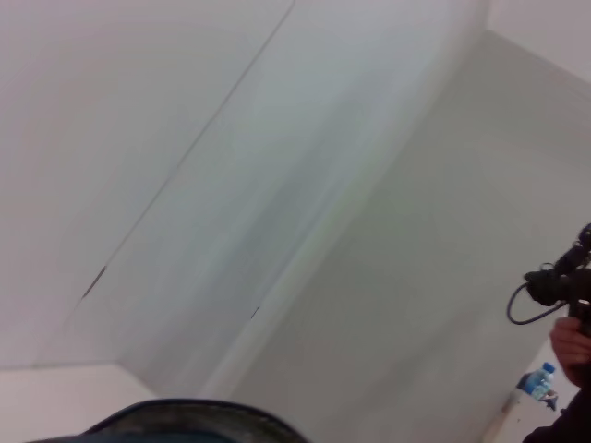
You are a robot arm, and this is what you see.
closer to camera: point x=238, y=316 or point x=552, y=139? point x=238, y=316
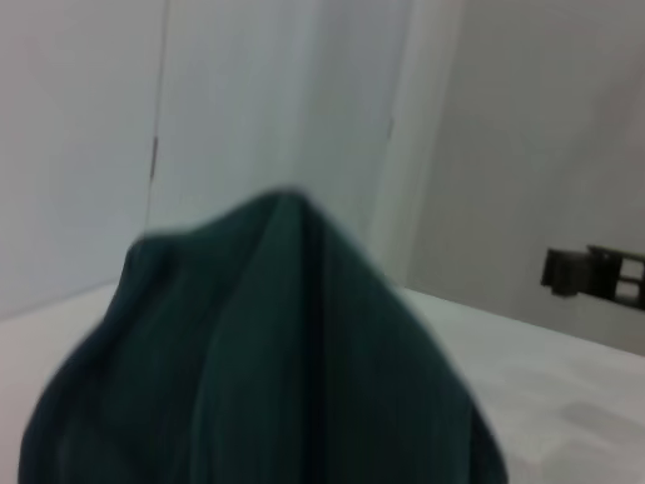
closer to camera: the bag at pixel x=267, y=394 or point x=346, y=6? the bag at pixel x=267, y=394
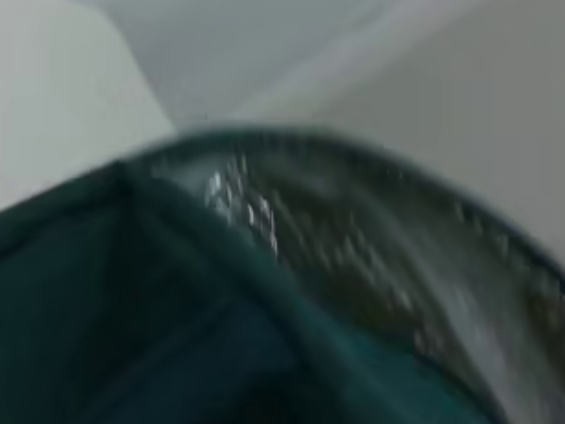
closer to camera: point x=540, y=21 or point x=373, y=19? point x=373, y=19
